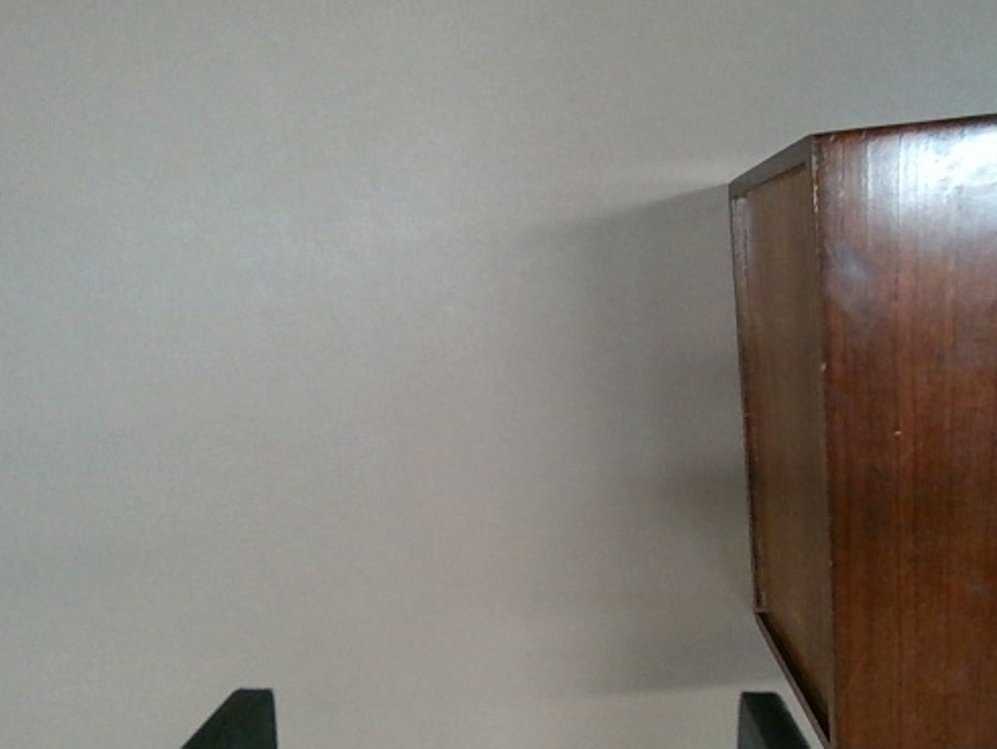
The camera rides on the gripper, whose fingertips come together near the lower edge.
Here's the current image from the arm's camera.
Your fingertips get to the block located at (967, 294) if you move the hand 21.4 centimetres right, 11.3 centimetres up and 23.6 centimetres forward.
